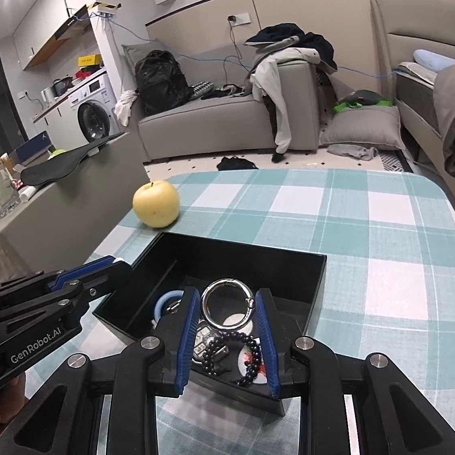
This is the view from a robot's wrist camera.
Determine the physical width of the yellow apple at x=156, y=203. 0.076m
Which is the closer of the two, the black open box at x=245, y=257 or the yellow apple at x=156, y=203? the black open box
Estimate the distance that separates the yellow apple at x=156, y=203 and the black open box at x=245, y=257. 0.191m
